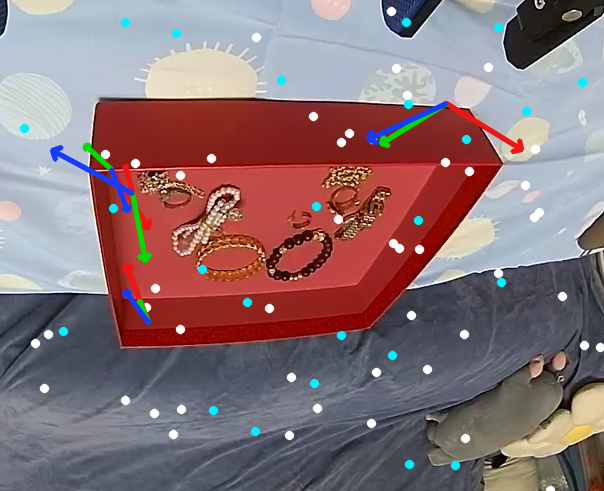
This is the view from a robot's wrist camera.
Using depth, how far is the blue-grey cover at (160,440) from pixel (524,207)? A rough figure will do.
90 cm
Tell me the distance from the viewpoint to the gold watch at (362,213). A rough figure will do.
36 cm
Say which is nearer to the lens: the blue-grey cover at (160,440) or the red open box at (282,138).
The red open box
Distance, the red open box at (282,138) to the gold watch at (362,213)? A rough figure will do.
14 cm
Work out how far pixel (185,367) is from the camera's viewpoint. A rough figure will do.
80 cm
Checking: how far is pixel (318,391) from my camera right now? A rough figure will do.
90 cm
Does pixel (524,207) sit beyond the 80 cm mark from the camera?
No
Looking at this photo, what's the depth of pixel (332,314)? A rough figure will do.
46 cm
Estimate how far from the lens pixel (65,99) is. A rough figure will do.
22 cm
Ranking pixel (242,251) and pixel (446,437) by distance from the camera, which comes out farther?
Pixel (446,437)
